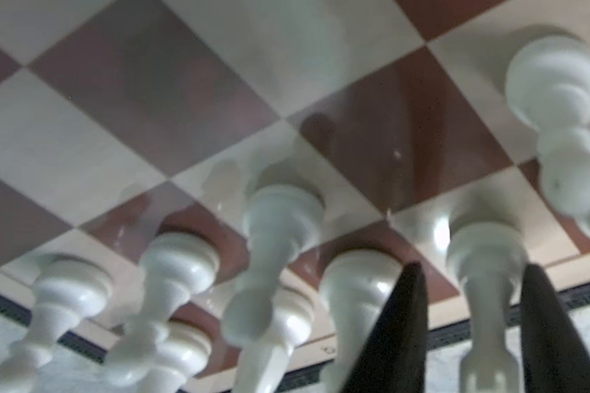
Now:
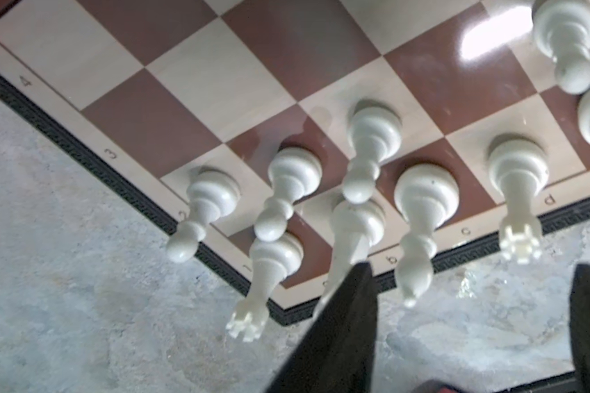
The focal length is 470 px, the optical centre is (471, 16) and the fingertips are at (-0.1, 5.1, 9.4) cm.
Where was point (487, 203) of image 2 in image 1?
[447, 290]
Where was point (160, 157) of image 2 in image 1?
out of view
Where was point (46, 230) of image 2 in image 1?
out of view
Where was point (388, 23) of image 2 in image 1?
[286, 75]
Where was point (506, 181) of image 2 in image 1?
[470, 288]
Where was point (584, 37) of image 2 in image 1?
[585, 107]
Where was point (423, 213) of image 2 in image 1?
[358, 325]
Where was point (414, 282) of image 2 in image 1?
out of view
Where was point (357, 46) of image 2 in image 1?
[244, 106]
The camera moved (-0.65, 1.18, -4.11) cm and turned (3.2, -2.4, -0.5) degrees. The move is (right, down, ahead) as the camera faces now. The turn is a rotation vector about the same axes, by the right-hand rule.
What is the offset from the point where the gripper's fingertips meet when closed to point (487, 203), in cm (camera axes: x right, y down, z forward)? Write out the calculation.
Same point in image 1: (447, 290)
Lens distortion: small
Without the rotation = (447, 290) rotated by (-3.2, 2.4, 0.5) degrees = (464, 326)
Parallax in y = 326 - 203 = 123 px
Pixels from centre = 326 - 16 = 310 px
Depth = (focal length × move down - pixels from centre × move ahead) / parallax = (470 × 1.18 - 310 × (-4.11)) / 123 = (554.6 - (-1274.1)) / 123 = 1828.7 / 123 = 14.9 cm
Right of the camera ≈ 0.5 cm
Down from the camera ≈ 5.5 cm
From the fingertips = (right, down, depth) - fingertips = (0.5, 5.5, 14.9) - (-0.1, 5.1, 9.4) = (0.6, 0.4, 5.5) cm
Between the fingers? no
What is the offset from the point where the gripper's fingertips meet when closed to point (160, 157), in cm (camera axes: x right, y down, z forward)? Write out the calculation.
Same point in image 1: out of view, so can't triangulate
Estimated depth ≈ 15.0 cm
Right of the camera ≈ -9.9 cm
Down from the camera ≈ 4.2 cm
From the fingertips = (right, down, depth) - fingertips = (-9.9, 4.2, 15.0) - (-0.1, 5.1, 9.4) = (-9.8, -0.9, 5.6) cm
Between the fingers? no
